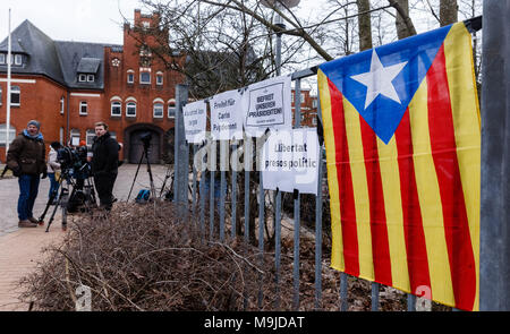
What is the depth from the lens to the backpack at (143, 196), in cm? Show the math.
Edges: (134, 198), (149, 198)
True size parallel to the image plane ≈ 27.4 cm
Apparent size = 149 − 134 = 15 px
Focal length ≈ 410 px
Depth = focal length × true size / apparent size = 410 × 27.4 / 15 = 748.9 cm
